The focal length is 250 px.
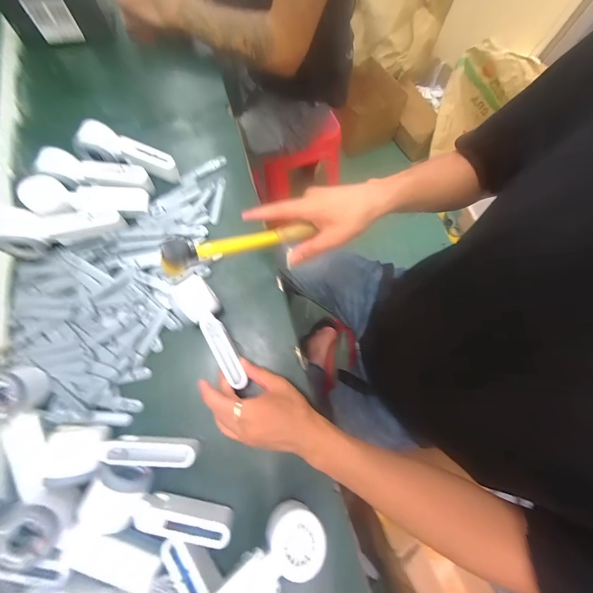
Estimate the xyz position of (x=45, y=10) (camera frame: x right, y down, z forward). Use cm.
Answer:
(-50.1, -57.1, 50.6)

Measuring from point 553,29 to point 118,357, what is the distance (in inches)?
66.44

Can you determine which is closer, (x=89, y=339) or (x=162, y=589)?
(x=162, y=589)

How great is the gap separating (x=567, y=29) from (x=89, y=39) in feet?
5.031

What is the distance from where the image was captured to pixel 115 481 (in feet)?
0.942

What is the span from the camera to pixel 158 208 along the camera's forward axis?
1.433ft

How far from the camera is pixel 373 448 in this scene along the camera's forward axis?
318 mm

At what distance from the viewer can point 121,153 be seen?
0.438m

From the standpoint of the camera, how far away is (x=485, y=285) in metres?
0.545

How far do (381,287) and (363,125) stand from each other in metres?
1.011

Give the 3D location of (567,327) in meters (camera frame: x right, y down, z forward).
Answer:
(0.493, 0.057, 0.461)

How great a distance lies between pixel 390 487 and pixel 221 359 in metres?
0.250

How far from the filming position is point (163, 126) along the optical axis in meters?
0.508

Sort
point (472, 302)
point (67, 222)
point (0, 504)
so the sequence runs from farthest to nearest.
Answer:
1. point (472, 302)
2. point (67, 222)
3. point (0, 504)

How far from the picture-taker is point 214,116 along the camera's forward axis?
517 mm

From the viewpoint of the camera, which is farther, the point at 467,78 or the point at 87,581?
the point at 467,78

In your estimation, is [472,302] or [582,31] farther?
[582,31]

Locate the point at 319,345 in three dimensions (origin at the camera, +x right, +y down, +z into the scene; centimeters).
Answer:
(7.7, 16.8, 86.8)

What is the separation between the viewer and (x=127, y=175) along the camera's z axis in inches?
16.63

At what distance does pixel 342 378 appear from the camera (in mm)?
564

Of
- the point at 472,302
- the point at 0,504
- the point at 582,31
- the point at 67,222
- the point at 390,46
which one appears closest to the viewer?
the point at 0,504

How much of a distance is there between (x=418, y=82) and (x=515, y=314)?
151.6 centimetres

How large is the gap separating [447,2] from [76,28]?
4.937ft
